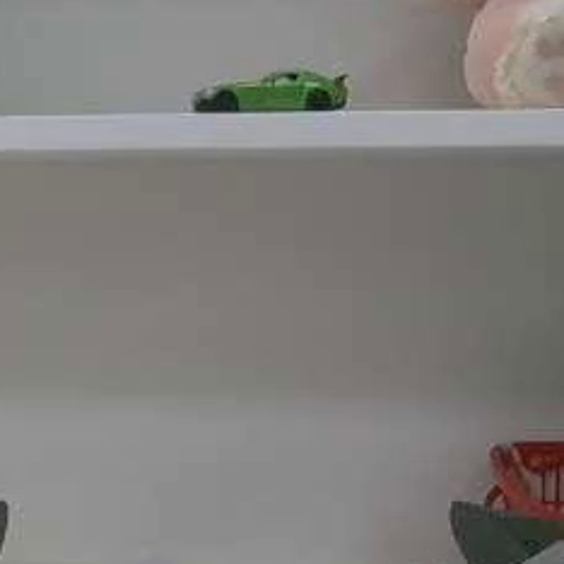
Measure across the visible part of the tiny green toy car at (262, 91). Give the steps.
True size: about 7.6 cm
Opposite edges: (206, 91), (348, 91)
Size in pixels = 348 - 206 = 142 px
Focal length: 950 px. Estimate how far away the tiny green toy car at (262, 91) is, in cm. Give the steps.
Distance from the camera = focal length * true size / size in pixels = 950 * 7.6 / 142 = 50.8 cm
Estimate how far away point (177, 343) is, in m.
0.74
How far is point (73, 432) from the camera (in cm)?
76.0
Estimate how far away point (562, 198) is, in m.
0.70
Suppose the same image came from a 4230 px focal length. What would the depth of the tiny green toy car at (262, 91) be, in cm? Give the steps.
Distance from the camera = focal length * true size / size in pixels = 4230 * 7.6 / 142 = 226.4 cm
